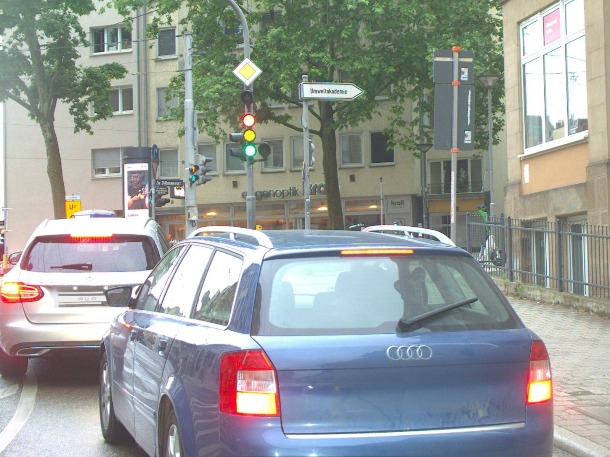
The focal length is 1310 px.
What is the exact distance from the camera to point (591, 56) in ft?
71.2

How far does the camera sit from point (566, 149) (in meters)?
19.7

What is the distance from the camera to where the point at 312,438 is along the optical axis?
211 inches

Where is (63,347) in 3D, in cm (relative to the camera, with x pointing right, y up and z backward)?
(-208, -102, -1127)

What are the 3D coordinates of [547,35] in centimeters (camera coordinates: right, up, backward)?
(395, 312, -2123)

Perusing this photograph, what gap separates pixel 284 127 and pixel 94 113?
9877mm

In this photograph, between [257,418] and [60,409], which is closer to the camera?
[257,418]

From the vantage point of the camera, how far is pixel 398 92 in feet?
169

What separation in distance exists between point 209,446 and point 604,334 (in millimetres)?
10009

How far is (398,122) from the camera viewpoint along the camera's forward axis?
5751 centimetres

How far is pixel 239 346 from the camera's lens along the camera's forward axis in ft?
18.5

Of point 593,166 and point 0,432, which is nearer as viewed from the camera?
point 0,432

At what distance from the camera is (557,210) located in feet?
65.4

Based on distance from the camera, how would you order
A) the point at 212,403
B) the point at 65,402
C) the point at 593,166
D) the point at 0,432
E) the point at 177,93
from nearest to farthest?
the point at 212,403
the point at 0,432
the point at 65,402
the point at 593,166
the point at 177,93

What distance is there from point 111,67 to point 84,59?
2720 mm

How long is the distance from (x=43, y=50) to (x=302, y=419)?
163 feet

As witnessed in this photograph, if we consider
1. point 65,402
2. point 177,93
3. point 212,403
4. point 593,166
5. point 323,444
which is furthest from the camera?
point 177,93

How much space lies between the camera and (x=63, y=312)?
11.4 meters

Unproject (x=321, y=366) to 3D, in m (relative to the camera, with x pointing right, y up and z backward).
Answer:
(0.07, -0.57, -5.41)

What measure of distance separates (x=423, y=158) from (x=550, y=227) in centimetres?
3631

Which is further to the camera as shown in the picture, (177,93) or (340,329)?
(177,93)

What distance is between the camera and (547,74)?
21.2m

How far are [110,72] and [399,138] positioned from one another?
15.6 meters
